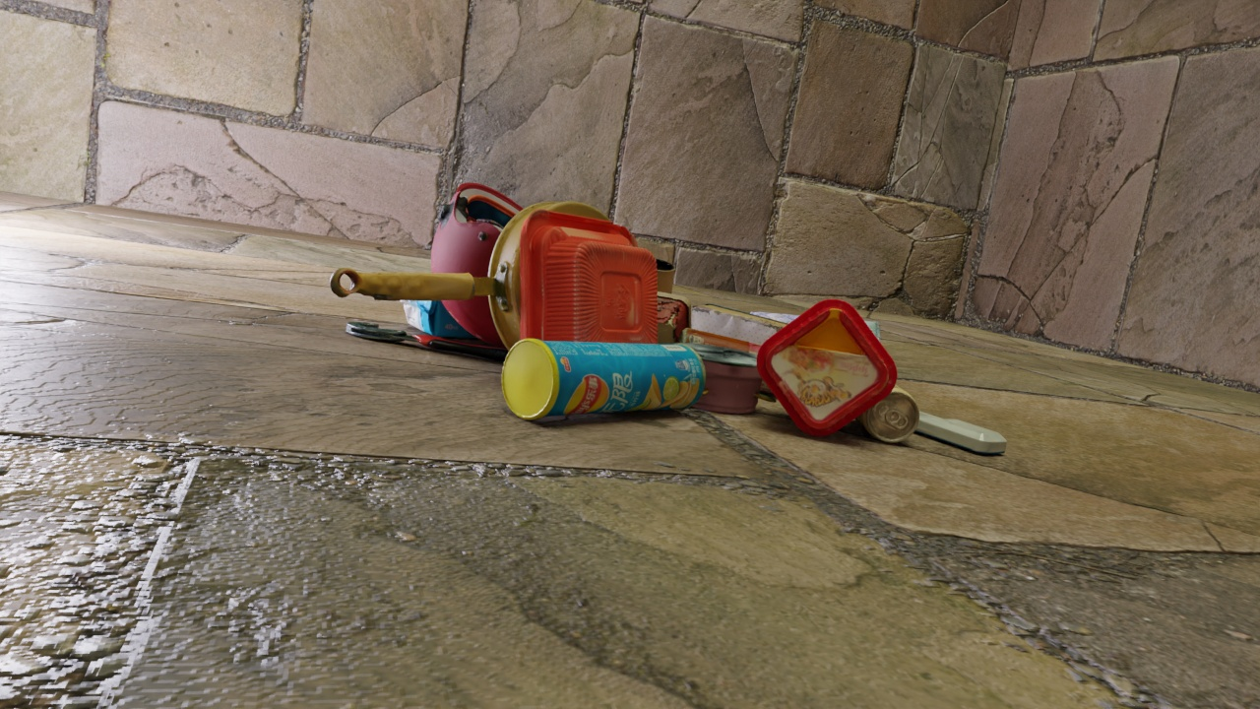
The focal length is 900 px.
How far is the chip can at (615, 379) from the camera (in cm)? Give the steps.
Opposite edges: (500, 379), (705, 379)
Physical size across the line of sight ≈ 19.5 cm
Apparent size = 705 - 500 = 205 px
Depth = focal length × physical size / apparent size = 900 × 19.5 / 205 = 85.6 cm
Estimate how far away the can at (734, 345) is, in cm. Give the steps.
Opposite edges: (681, 336), (770, 391)
Physical size across the line of sight ≈ 13.1 cm
Apparent size = √((770 - 681)² + (391 - 336)²) = 105 px
Depth = focal length × physical size / apparent size = 900 × 13.1 / 105 = 112.3 cm
